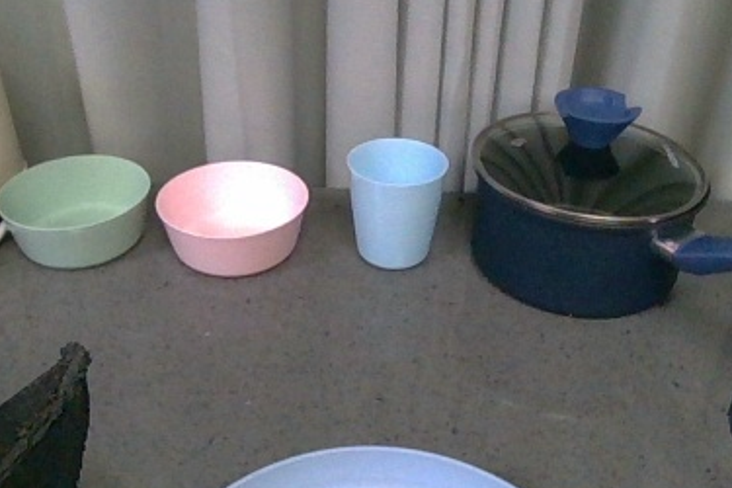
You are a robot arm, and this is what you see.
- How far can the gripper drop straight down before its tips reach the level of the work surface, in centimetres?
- About 27.6 cm.
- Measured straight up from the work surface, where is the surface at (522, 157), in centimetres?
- About 8.8 cm.
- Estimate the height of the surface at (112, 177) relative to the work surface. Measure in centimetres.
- About 3.0 cm.
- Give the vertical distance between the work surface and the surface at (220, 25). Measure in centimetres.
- About 15.3 cm.
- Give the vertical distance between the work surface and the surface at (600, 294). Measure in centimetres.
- About 2.3 cm.
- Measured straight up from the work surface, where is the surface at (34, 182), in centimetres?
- About 3.7 cm.
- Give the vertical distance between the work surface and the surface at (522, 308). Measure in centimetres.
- About 0.0 cm.
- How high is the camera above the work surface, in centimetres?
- About 34.7 cm.
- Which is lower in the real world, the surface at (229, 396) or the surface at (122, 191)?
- The surface at (229, 396).
